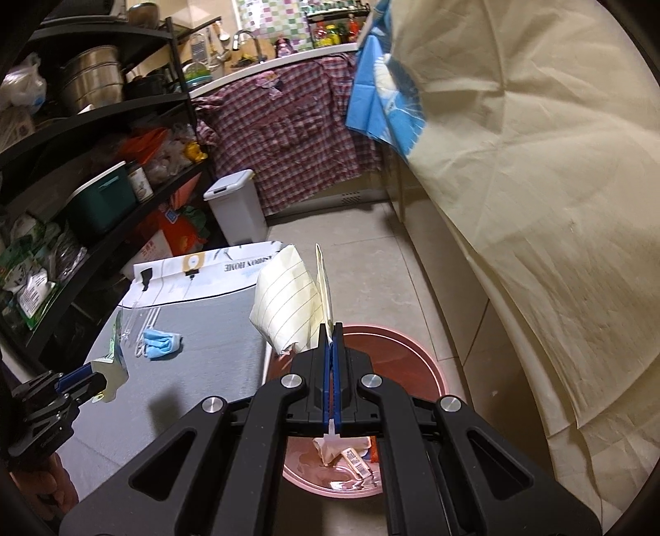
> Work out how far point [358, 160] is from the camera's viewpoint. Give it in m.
approx. 1.062 m
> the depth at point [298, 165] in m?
approx. 1.116 m
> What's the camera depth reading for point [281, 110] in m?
approx. 0.951 m
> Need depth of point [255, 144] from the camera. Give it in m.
approx. 1.045 m
